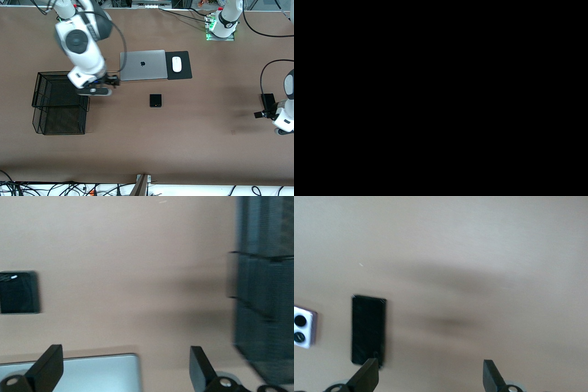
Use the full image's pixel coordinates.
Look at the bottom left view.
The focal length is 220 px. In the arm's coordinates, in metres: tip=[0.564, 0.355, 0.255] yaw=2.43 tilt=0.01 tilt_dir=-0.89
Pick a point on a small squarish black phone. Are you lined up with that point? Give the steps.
Small squarish black phone: at (17, 292)
Spot straight below the gripper: (136, 288)
Gap right in the picture ≈ -0.229 m
Gap up in the picture ≈ -0.004 m
Picture right, in the arm's axes = (cos(yaw), sin(yaw)) = (cos(2.43), sin(2.43)) = (-0.757, 0.653)
Picture up, in the arm's axes = (-sin(yaw), cos(yaw)) = (-0.653, -0.757)
Move = gap right * picture right + gap up * picture up = -0.229 * (-0.757, 0.653) + (-0.004) * (-0.653, -0.757) = (0.176, -0.147) m
Goal = tip + move = (0.564, 0.355) + (0.176, -0.147) = (0.740, 0.208) m
Length of the move = sqrt(0.176^2 + (-0.147)^2) = 0.229 m
Lined up (within 0.02 m)? 0.229 >= 0.02, so no
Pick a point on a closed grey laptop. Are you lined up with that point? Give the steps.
Closed grey laptop: at (75, 378)
Spot straight below the gripper: (136, 288)
Gap right in the picture ≈ -0.129 m
Gap up in the picture ≈ -0.187 m
Picture right, in the arm's axes = (cos(yaw), sin(yaw)) = (cos(2.43), sin(2.43)) = (-0.757, 0.653)
Picture up, in the arm's axes = (-sin(yaw), cos(yaw)) = (-0.653, -0.757)
Move = gap right * picture right + gap up * picture up = -0.129 * (-0.757, 0.653) + (-0.187) * (-0.653, -0.757) = (0.220, 0.057) m
Goal = tip + move = (0.564, 0.355) + (0.220, 0.057) = (0.784, 0.412) m
Length of the move = sqrt(0.220^2 + 0.057^2) = 0.227 m
Lined up (within 0.02 m)? 0.227 >= 0.02, so no
